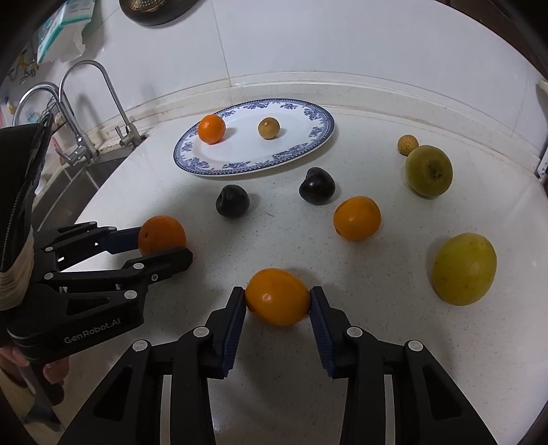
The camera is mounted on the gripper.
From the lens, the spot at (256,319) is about twelve centimetres away.
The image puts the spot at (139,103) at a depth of thirty-six centimetres.
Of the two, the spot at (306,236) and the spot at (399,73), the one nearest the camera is the spot at (306,236).
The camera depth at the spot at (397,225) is fifteen centimetres.
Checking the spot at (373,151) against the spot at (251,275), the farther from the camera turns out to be the spot at (373,151).
